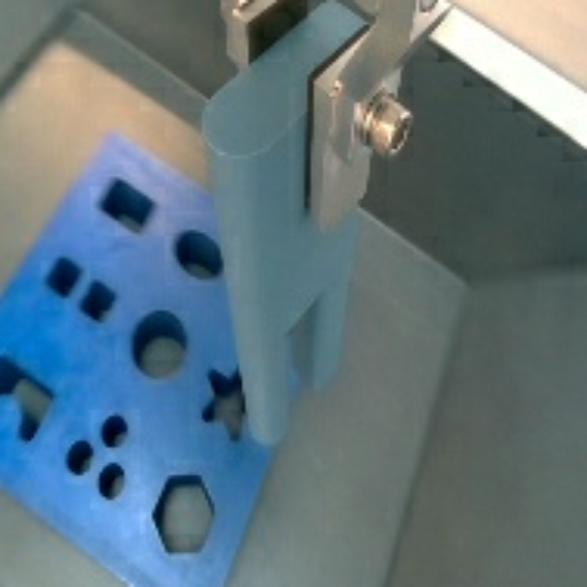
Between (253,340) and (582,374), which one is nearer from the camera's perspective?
(253,340)

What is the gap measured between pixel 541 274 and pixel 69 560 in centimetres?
44.5

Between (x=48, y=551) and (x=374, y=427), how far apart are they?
27.6 centimetres

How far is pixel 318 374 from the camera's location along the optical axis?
0.781 ft

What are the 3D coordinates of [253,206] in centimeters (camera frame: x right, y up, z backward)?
(-1.1, 1.8, -13.0)

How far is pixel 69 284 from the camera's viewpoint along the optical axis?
1.331 feet

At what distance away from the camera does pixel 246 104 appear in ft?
0.413

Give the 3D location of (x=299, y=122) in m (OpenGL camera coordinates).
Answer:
(0.002, 0.033, -0.125)

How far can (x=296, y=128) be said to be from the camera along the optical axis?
4.92 inches

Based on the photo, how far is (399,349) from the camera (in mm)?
470

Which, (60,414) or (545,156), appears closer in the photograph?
(60,414)

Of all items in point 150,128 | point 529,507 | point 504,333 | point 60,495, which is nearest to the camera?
point 60,495

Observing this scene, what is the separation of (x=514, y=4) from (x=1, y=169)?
0.499 meters

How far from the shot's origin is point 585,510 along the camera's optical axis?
0.344 m

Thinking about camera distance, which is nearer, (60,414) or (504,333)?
(60,414)

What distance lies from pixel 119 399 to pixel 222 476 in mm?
88

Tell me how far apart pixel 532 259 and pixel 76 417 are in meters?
0.407

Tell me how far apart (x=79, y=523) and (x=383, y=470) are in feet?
0.810

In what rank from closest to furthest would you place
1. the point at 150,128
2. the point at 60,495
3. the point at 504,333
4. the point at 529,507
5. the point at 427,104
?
the point at 60,495, the point at 529,507, the point at 427,104, the point at 504,333, the point at 150,128

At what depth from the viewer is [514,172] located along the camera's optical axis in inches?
16.47

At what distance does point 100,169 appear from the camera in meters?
0.415

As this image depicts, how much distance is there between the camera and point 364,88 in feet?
0.375

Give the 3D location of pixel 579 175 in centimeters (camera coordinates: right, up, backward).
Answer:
(23.2, 7.2, -39.3)
